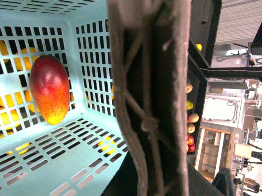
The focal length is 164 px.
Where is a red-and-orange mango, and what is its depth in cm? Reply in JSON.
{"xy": [49, 90], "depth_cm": 25.2}
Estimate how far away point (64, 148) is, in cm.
27.8
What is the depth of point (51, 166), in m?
0.24
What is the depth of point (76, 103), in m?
0.35
